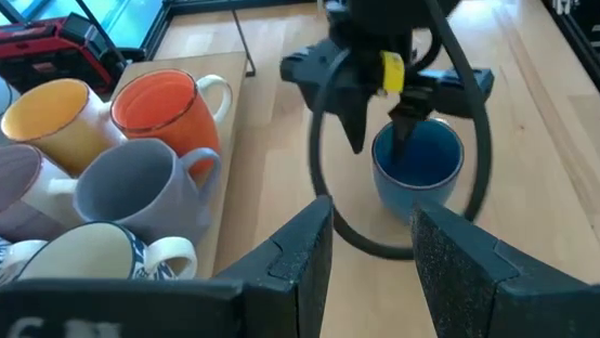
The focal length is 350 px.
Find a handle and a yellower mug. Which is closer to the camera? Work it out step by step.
Handle: at (172, 247), depth: about 26.4 cm
Yellower mug: at (56, 120), depth: about 37.4 cm
Depths: 26.4 < 37.4
Closer to the camera: handle
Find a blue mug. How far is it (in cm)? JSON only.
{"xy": [417, 177], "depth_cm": 39.5}
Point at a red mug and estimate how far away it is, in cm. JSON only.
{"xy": [159, 109], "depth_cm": 37.4}
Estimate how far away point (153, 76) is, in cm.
37.3
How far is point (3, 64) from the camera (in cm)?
168.7
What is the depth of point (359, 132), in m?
0.341
